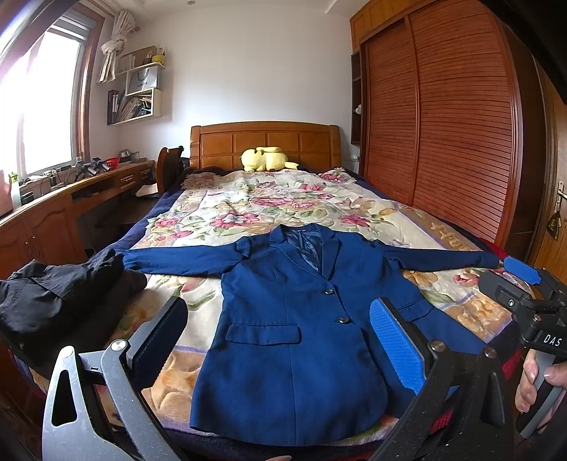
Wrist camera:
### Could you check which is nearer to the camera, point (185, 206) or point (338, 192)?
point (185, 206)

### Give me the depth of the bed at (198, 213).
1.018 m

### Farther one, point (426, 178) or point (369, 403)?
point (426, 178)

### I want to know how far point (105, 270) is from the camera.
0.338 m

